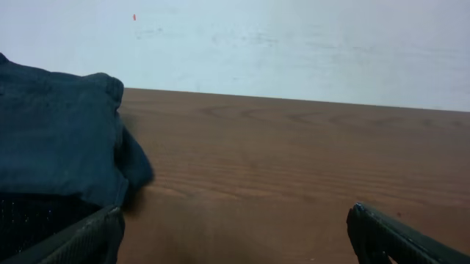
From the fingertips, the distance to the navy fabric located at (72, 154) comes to 7.8in.
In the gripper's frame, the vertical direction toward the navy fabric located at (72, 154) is down.
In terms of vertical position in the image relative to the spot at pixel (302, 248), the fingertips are further up.
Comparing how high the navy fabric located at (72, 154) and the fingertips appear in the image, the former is higher.
